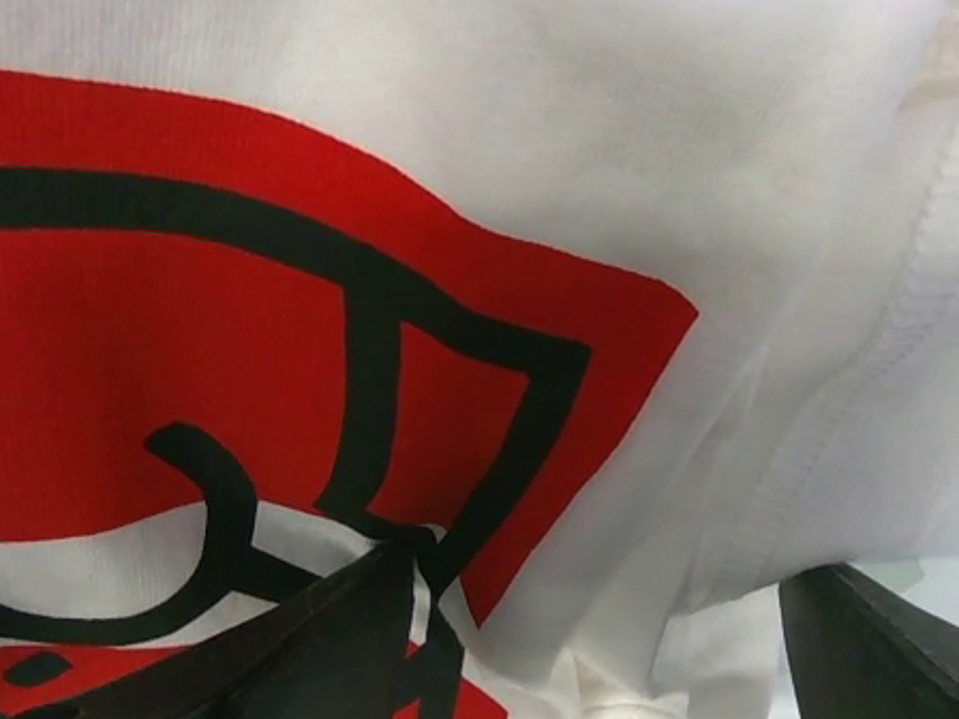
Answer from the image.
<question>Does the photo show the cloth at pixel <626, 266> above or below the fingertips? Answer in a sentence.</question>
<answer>The cloth at pixel <626, 266> appears above the fingertips in the photo.</answer>
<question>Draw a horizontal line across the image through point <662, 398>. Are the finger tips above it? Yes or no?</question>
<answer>No.</answer>
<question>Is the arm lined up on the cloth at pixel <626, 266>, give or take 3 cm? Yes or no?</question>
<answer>No</answer>
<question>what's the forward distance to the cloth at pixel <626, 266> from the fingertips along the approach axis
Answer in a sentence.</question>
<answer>Depth-wise, along the approach, the cloth at pixel <626, 266> lies in front of the fingers by 0.009 m.</answer>
